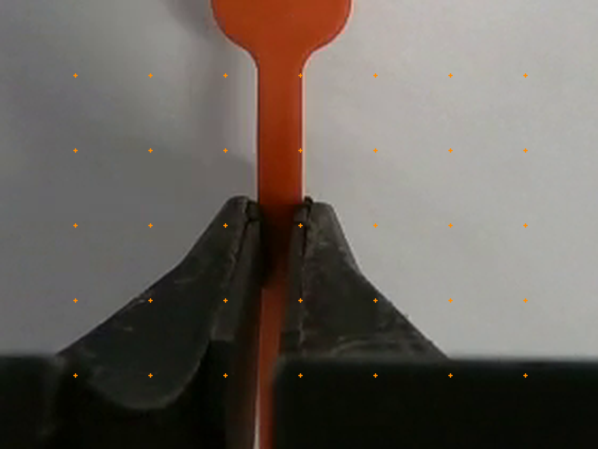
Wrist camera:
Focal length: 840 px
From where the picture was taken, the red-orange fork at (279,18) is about 0.129 metres away.
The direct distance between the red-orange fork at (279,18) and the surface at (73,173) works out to 0.055 metres.
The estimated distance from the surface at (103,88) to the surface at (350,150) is 0.049 metres.
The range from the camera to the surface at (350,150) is 0.166 metres.
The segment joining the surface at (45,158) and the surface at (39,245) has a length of 0.018 metres.
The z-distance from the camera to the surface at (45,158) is 0.158 metres.
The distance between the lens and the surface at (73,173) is 0.160 metres.
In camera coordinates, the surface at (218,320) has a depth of 0.093 metres.
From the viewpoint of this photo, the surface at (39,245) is 0.166 metres away.
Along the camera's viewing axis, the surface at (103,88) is 0.154 metres out.
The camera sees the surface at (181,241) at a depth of 0.170 metres.
